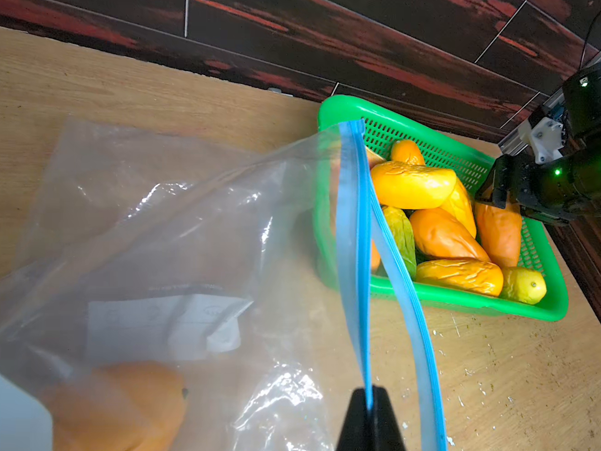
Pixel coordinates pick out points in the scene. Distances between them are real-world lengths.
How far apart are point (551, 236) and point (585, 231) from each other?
0.233 feet

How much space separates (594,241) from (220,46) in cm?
76.9

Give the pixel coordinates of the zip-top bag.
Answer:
[151, 235]

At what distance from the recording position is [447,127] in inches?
25.52

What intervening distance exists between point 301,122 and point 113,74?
0.767ft

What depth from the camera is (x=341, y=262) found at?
4.64 inches

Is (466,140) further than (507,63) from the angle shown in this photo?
Yes

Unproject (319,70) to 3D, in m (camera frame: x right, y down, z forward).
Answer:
(0.034, -0.230, 0.494)

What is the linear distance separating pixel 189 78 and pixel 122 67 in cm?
7.3

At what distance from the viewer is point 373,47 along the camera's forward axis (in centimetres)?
46.8

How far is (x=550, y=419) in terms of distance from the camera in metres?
0.365

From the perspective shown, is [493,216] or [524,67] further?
[524,67]

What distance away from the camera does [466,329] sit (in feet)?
1.310

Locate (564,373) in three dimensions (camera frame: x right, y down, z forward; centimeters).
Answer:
(42.0, 22.3, 41.5)

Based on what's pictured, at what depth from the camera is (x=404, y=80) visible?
1.730ft

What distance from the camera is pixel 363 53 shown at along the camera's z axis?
0.474 m

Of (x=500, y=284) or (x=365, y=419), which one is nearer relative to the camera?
(x=365, y=419)

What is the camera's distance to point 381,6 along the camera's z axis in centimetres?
41.6
